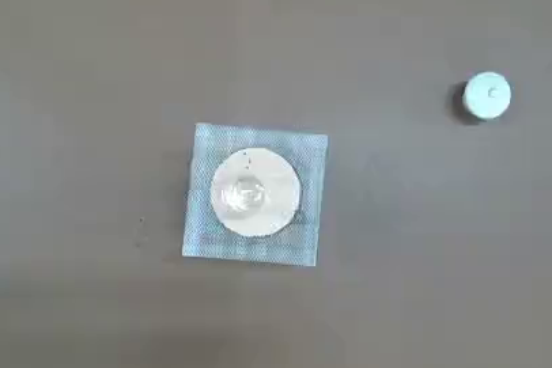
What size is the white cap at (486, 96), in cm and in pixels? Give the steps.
Physical span ≈ 5.2 cm
Edge pixels: (470, 112), (504, 79)
Span in the image = √((504 - 470)² + (112 - 79)²) = 47 px
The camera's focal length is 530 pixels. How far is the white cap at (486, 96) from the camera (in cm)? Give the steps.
Distance from the camera = focal length · physical span / span in the image = 530 · 5.2 / 47 = 58.6 cm
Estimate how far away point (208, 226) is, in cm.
49.4
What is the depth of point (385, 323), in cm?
62.2
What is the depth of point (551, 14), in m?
0.617
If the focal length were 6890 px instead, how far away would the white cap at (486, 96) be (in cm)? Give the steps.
Distance from the camera = focal length · physical span / span in the image = 6890 · 5.2 / 47 = 762.3 cm
